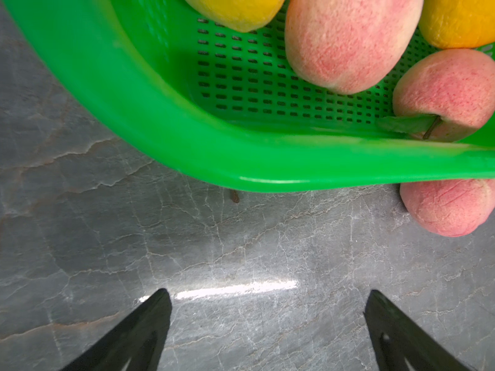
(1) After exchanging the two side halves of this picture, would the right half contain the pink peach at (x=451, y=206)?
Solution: no
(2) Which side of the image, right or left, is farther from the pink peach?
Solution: left
